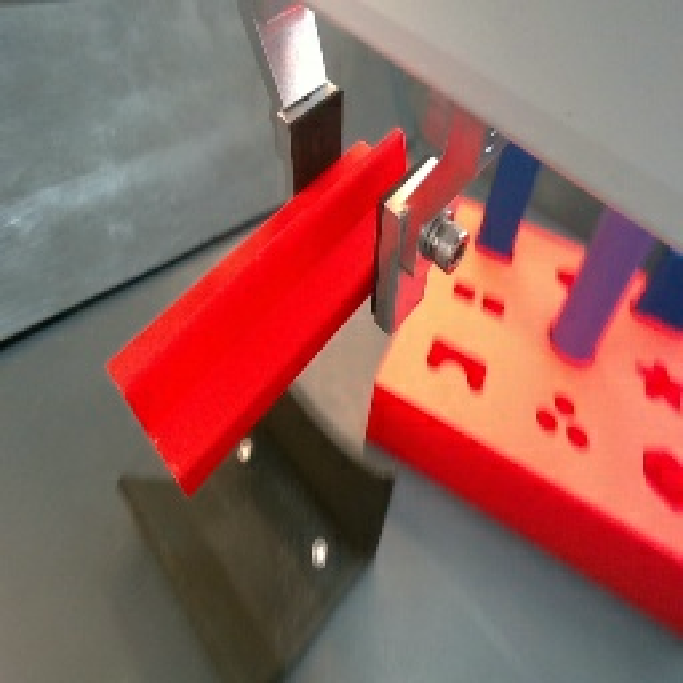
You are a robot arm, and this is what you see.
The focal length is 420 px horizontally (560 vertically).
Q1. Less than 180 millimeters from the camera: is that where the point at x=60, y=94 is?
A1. Nope

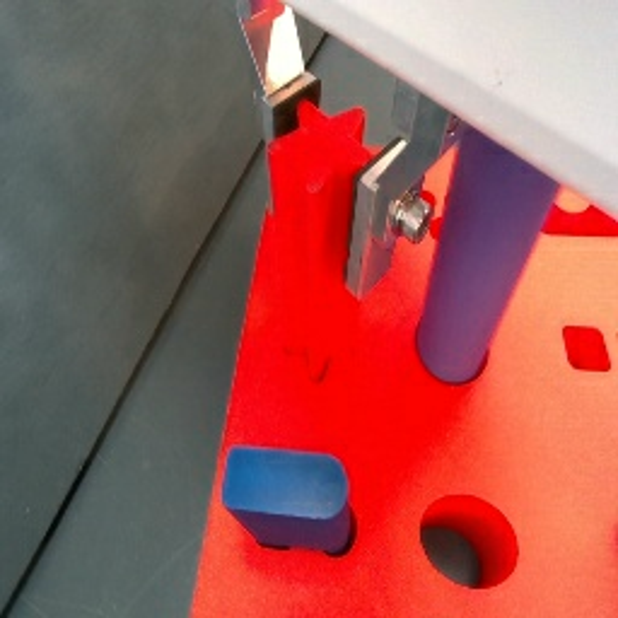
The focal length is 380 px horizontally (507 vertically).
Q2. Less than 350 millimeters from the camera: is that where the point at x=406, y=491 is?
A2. Yep

